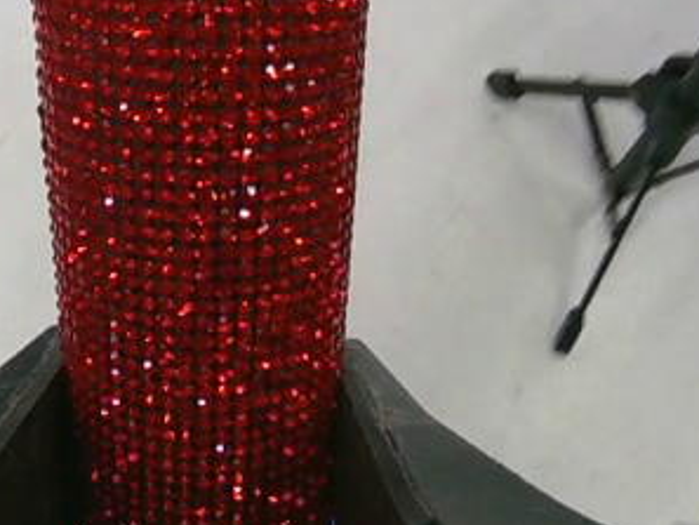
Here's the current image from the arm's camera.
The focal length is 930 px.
Operator: what is distance of the spot at (575, 41) to the camera
Robot: About 54 cm from the camera.
Operator: Report the depth value at the spot at (168, 457).
Robot: Looks like 11 cm.
Operator: Quick one: depth of the spot at (690, 281)?
Robot: Depth: 49 cm.
Operator: Give me the range from the camera to the spot at (224, 243).
Robot: 10 cm or so.
Operator: Quick one: how much further out is the spot at (511, 24) than the spot at (297, 349)?
Robot: Just about 43 cm.
Operator: camera to the spot at (653, 304) distance pls
Robot: Somewhere near 49 cm.
